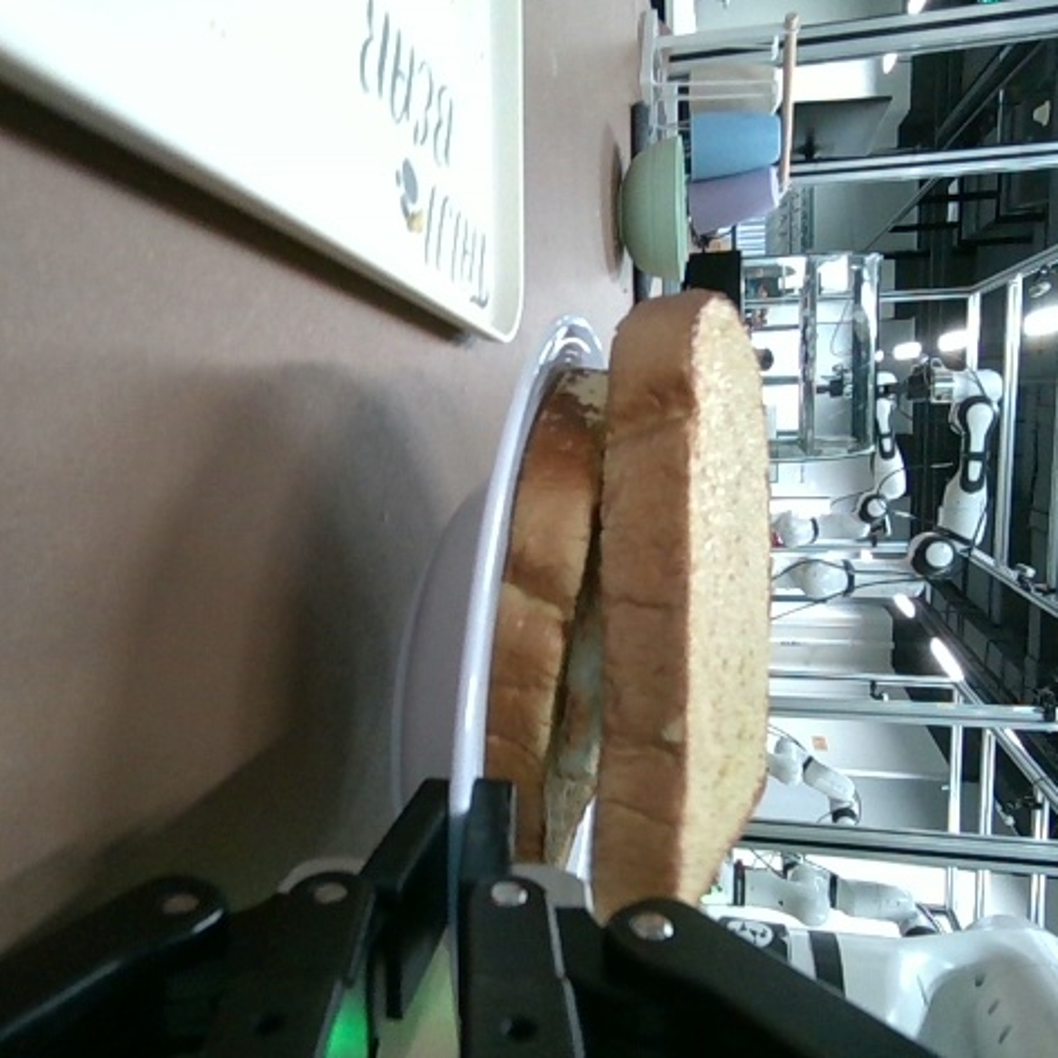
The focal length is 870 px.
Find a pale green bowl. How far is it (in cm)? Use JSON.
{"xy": [654, 184], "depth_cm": 78.7}
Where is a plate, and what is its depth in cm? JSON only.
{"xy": [352, 112], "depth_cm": 23.1}
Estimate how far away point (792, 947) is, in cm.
73.6
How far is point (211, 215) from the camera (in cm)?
17.3
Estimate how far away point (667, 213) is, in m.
0.787
